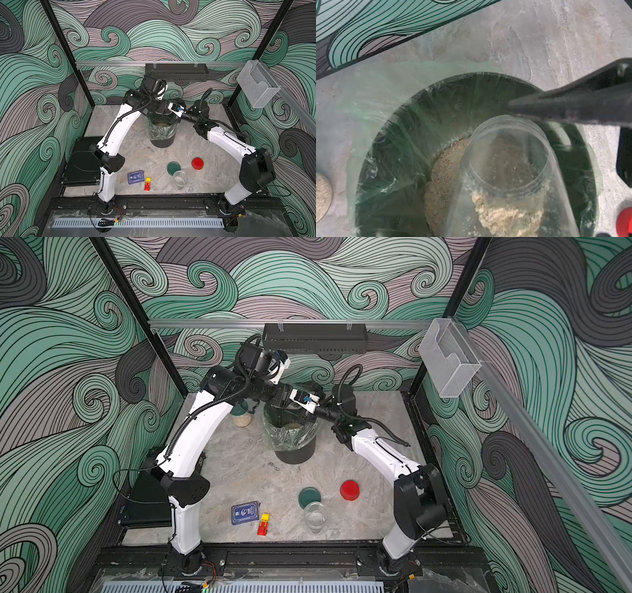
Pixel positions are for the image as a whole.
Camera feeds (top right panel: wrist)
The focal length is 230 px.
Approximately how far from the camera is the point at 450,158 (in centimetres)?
40.7

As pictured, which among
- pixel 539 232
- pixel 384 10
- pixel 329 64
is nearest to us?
pixel 539 232

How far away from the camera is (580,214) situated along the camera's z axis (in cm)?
19.4

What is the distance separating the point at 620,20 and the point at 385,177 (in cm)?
60.5

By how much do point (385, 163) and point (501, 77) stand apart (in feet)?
0.418

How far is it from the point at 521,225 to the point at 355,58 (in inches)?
21.14

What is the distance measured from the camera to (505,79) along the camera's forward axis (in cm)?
22.8

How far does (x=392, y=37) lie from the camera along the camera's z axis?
535mm

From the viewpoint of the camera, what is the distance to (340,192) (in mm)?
443

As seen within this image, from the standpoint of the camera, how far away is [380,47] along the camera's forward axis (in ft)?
1.779

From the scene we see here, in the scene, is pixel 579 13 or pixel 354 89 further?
pixel 579 13

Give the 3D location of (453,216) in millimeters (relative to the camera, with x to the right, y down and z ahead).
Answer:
(-7, 37, 99)

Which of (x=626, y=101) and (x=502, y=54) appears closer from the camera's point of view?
(x=626, y=101)

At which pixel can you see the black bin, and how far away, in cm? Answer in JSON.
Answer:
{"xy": [404, 119], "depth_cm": 22.6}

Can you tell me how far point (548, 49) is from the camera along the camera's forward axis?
51.0 centimetres

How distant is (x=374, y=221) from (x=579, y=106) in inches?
7.47

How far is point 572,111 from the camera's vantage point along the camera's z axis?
0.095m

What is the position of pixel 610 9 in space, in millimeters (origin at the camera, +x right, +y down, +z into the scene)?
(347, -259, 537)
